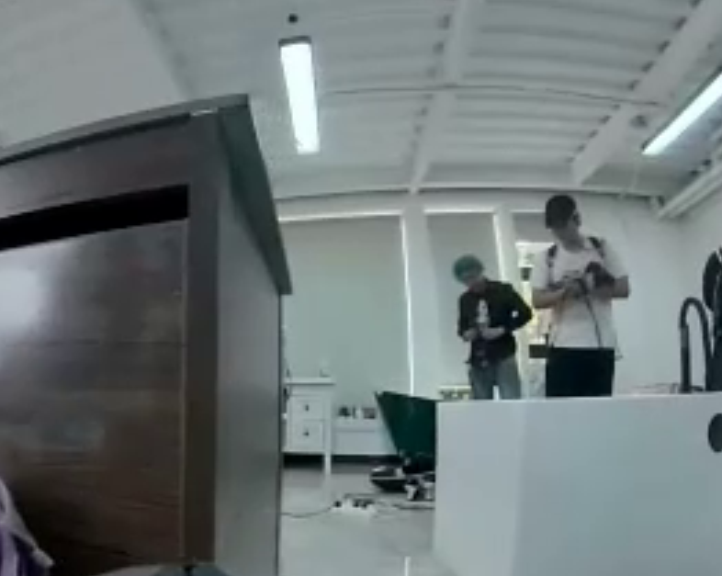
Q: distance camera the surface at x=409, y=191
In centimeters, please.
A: I'd say 473.2 cm.
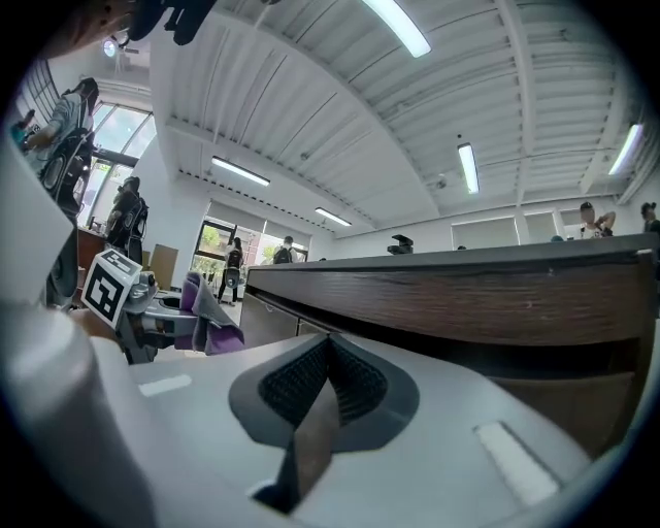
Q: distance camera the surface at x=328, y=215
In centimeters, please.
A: I'd say 388.3 cm.
